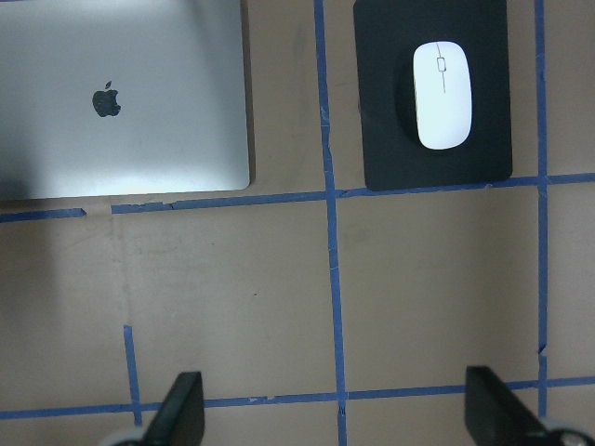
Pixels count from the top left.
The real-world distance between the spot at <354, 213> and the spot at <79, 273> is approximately 0.329 meters.
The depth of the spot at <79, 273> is 0.502 meters.
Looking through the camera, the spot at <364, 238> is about 0.495 meters away.
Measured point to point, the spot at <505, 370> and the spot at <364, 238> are 0.232 meters apart.
